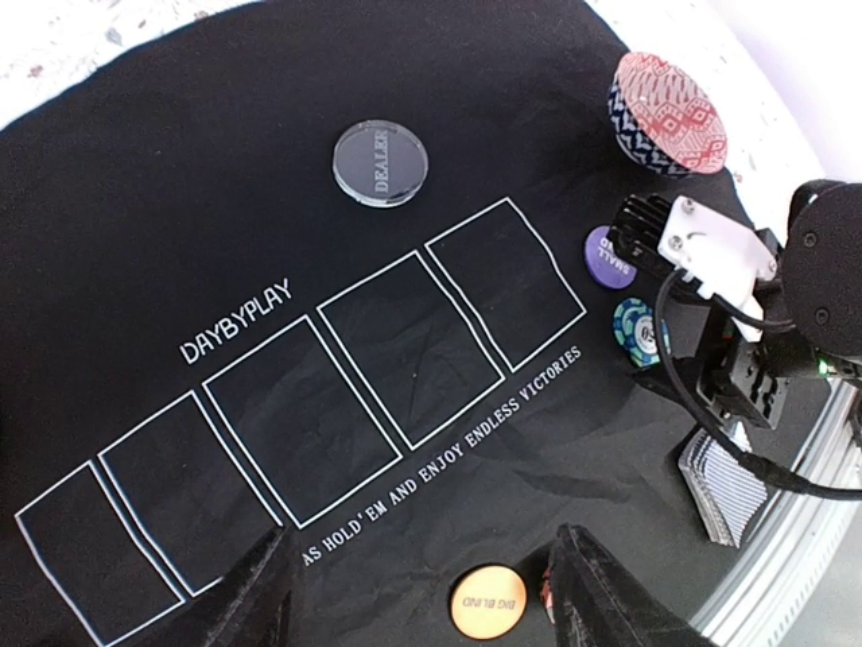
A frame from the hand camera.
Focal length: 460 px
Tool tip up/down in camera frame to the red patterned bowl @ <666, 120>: Up.
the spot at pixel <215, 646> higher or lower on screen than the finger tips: Lower.
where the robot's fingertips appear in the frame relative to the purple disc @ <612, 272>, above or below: Below.
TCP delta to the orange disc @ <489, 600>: 37 mm right; 167 mm down; 79 mm forward.
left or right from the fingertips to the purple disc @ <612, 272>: Right.
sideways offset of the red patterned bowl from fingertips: 212 mm right.
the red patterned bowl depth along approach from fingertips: 328 mm.
